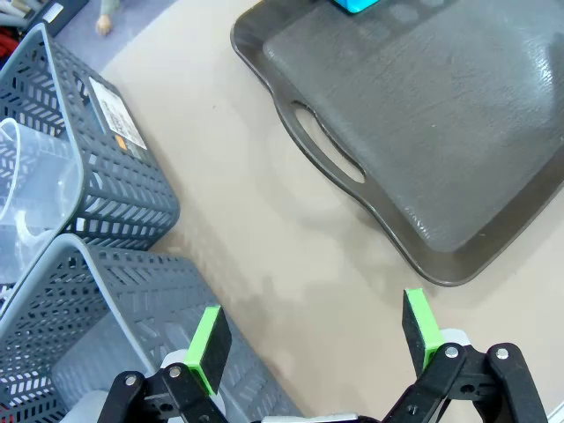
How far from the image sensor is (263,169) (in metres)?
0.265

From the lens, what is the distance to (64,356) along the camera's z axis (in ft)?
0.965

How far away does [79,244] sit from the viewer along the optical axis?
14.8 cm

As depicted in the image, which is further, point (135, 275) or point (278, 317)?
point (278, 317)

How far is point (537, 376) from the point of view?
0.190 metres

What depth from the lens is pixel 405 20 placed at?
24.1 cm

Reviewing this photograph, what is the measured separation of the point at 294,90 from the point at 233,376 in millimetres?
227

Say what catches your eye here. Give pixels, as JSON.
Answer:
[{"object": "clear beaker", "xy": [31, 185]}]

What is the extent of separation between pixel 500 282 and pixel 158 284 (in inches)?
10.02

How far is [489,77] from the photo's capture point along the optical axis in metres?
0.220

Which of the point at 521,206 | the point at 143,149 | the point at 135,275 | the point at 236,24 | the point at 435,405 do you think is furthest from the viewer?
the point at 143,149

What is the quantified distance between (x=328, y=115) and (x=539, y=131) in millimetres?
190

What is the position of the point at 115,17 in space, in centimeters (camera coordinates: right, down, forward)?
(-109.3, -129.2, 158.2)

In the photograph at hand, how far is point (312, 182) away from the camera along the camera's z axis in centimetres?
25.3

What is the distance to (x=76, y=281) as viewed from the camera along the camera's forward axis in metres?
0.191

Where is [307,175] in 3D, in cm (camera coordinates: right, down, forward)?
(1.9, -3.3, 25.5)

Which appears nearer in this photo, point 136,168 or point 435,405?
point 435,405

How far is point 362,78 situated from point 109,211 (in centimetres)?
21.9
